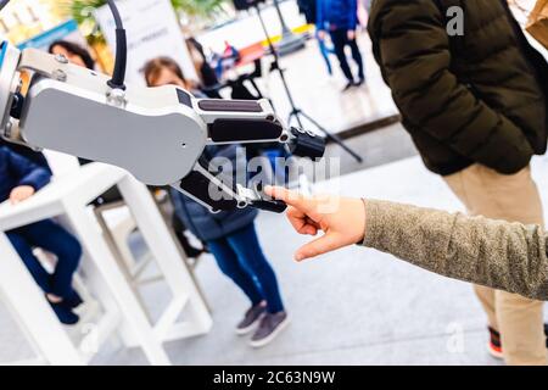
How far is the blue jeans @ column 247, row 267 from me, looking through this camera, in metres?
About 3.057 metres.
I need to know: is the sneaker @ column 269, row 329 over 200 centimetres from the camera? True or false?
true
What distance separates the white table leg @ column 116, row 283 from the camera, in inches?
Roughly 109.4 inches.
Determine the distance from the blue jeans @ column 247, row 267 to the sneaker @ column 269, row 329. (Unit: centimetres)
About 29.3 centimetres apart.
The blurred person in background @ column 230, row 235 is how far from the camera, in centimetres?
Around 299.0 centimetres.
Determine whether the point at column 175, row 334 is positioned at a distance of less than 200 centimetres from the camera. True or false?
false
